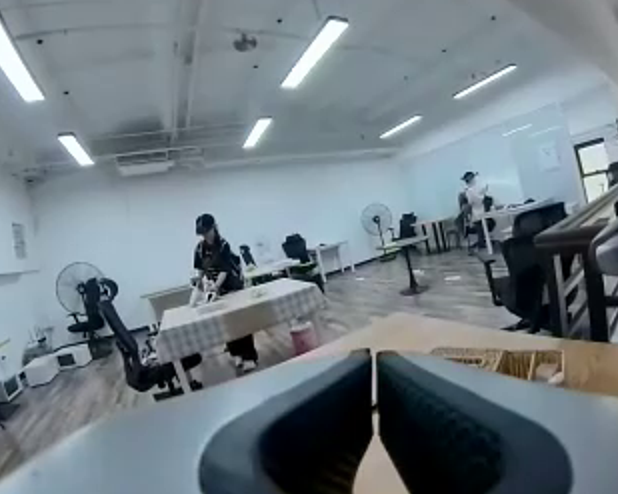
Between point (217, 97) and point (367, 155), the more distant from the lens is point (367, 155).
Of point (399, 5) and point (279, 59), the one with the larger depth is point (279, 59).
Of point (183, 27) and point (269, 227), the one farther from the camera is point (269, 227).
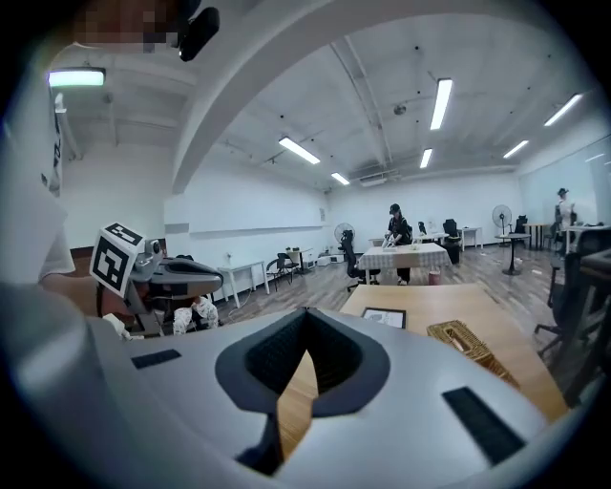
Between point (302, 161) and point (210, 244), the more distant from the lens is point (302, 161).
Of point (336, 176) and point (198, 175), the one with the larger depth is point (336, 176).
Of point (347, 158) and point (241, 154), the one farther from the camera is point (347, 158).
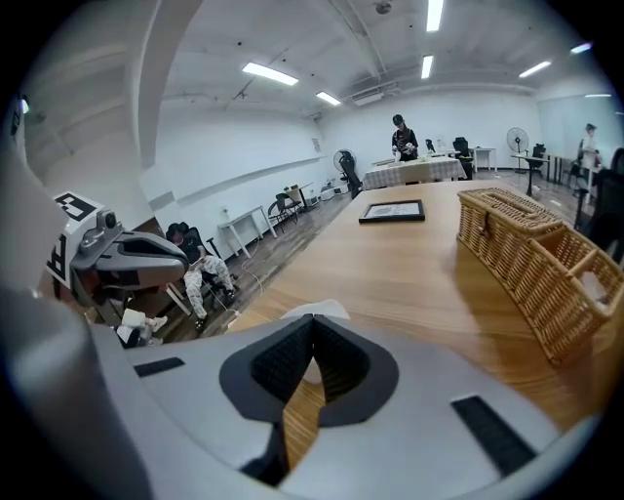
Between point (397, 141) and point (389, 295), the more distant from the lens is point (397, 141).
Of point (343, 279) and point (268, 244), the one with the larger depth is point (268, 244).
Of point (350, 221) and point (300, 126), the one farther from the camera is point (300, 126).
